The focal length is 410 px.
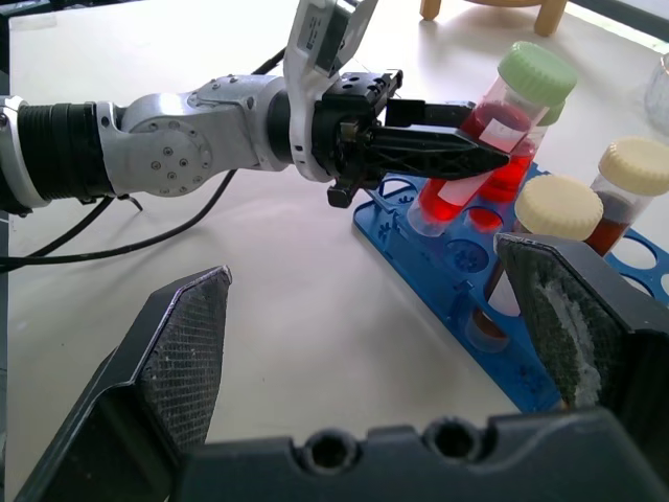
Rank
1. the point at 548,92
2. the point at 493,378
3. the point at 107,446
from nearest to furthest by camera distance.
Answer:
the point at 107,446, the point at 548,92, the point at 493,378

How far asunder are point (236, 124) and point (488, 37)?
517mm

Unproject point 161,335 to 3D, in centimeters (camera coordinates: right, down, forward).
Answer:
(-2.8, 1.4, 6.9)

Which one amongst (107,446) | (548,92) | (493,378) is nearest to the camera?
(107,446)

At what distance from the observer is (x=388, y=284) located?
297 millimetres

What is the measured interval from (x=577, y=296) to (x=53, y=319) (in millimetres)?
287

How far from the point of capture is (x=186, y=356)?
0.075m

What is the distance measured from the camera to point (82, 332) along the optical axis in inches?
9.98

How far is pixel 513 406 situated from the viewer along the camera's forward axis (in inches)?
9.58

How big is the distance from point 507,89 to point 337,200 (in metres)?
0.105

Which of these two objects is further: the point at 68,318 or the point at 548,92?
the point at 68,318

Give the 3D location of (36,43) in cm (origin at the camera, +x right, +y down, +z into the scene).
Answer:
(-36.2, -25.7, 50.5)

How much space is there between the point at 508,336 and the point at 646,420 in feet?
0.548

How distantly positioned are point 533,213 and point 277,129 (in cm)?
14.4

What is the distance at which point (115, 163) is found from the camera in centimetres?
23.6

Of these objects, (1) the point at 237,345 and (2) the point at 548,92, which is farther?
(1) the point at 237,345

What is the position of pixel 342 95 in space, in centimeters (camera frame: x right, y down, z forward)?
(0.7, -8.2, 21.9)

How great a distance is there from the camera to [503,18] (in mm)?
640

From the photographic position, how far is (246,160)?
25.6 centimetres

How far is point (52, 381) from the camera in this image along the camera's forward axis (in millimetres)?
234

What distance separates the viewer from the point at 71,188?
0.782 feet

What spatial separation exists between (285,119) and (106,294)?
165mm

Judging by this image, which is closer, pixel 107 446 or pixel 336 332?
pixel 107 446
